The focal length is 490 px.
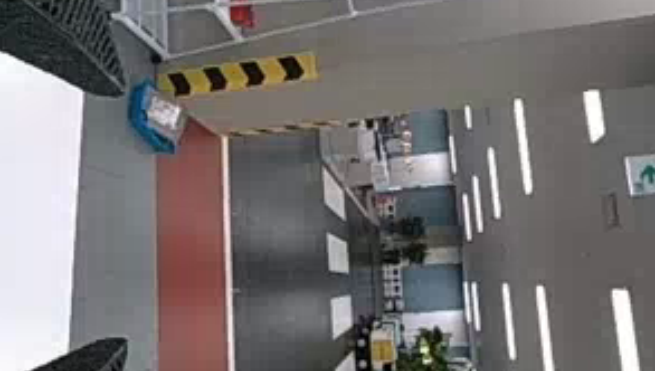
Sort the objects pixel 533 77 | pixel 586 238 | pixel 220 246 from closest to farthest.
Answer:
pixel 533 77 < pixel 220 246 < pixel 586 238

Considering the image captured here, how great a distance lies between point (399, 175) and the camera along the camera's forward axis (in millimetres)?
12968

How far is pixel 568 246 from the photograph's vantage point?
495.0 cm

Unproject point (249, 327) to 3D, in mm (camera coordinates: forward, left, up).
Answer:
(3459, 570, -1033)

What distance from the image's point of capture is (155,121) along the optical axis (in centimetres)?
221.1

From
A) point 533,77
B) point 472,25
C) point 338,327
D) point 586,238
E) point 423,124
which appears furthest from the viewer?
point 423,124

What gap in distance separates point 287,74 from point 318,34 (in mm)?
236

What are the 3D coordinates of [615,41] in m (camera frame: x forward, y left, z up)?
(2.229, -1.292, 0.645)

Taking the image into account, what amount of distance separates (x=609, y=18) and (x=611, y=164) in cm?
206.9

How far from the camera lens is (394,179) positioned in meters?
13.00

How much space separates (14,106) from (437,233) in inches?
556.73

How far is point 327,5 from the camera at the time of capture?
2.32 metres

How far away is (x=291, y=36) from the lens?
2.34 meters

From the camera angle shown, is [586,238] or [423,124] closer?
[586,238]

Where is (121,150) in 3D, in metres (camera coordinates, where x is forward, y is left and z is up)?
(2.089, 0.891, 0.149)

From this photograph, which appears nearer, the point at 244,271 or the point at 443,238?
the point at 244,271

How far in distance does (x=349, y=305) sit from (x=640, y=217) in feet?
18.75

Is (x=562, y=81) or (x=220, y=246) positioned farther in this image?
(x=220, y=246)

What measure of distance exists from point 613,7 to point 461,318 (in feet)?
41.90

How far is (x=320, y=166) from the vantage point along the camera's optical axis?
701.6 centimetres

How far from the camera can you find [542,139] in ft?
18.80

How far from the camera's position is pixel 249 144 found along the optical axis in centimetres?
393.1

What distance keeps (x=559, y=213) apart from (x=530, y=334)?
254.9 centimetres
